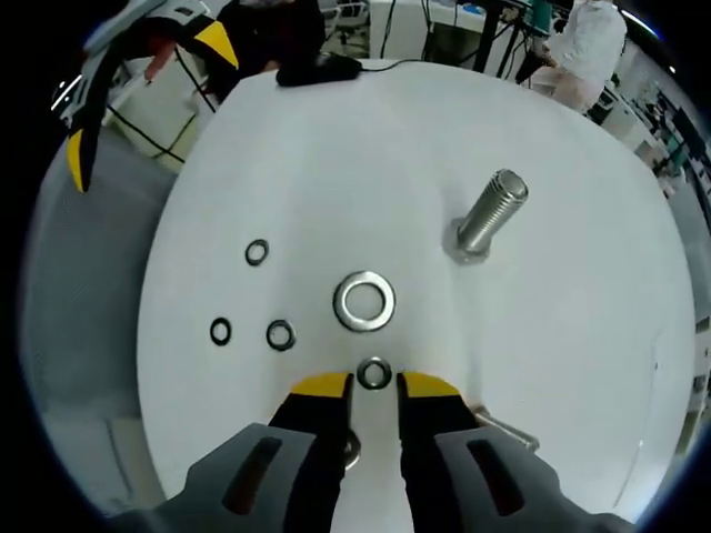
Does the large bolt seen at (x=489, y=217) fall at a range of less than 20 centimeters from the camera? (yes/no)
Yes.
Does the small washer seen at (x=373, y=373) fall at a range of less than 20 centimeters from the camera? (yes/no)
Yes.
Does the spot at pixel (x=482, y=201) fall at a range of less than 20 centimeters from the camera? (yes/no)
Yes.
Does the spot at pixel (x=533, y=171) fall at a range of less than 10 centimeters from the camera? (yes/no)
No.
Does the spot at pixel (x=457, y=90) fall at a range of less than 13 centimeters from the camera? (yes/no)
No.
